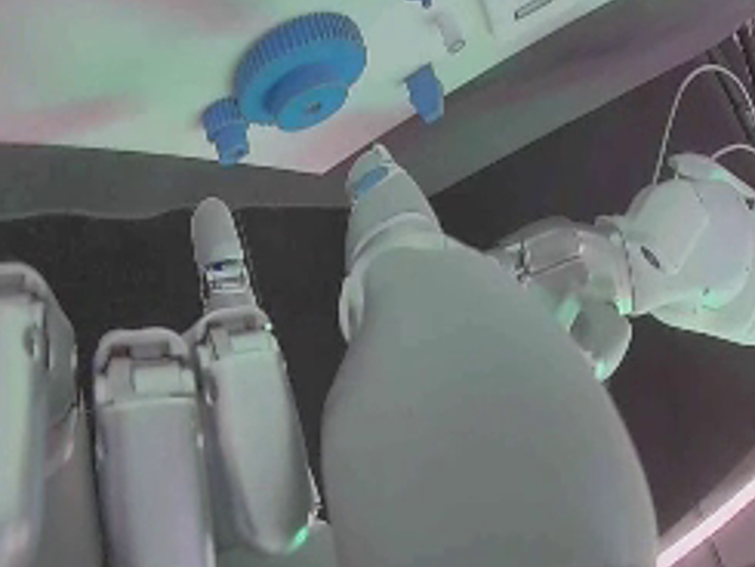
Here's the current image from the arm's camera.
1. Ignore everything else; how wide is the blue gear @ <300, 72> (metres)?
0.053 metres
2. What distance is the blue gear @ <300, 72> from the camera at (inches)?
The blue gear @ <300, 72> sits about 6.1 inches away.
